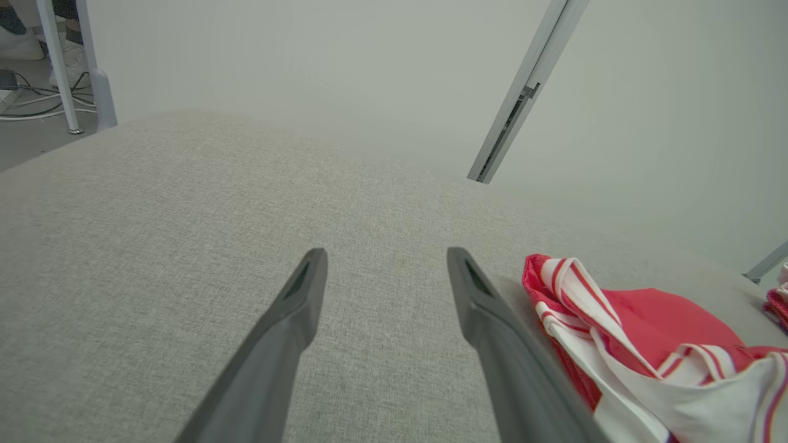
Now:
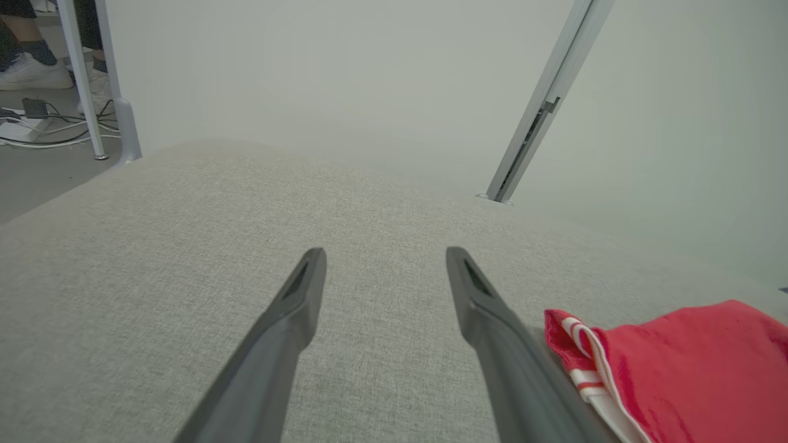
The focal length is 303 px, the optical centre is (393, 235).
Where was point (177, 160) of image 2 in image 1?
[157, 126]
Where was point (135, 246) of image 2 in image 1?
[117, 202]
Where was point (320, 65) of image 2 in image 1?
[304, 41]
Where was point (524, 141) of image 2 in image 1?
[505, 127]
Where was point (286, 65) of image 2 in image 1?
[269, 40]
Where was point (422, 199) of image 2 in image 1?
[401, 173]
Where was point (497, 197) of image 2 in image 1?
[479, 178]
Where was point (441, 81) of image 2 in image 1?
[425, 63]
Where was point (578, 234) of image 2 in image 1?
[550, 211]
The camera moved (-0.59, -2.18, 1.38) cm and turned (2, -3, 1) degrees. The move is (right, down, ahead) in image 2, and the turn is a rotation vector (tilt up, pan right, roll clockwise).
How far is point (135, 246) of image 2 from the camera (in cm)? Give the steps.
In image 1: (117, 202)
Lens distortion: too large to triangulate
Estimated depth: about 21.7 cm
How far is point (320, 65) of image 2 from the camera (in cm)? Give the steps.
In image 1: (304, 41)
Lens distortion: small
Corrected for the turn = (304, 41) rotated by (-2, 3, -1) degrees = (320, 60)
Disparity in y = 60 - 65 = -5 px, too small to triangulate
Estimated depth: about 67.1 cm
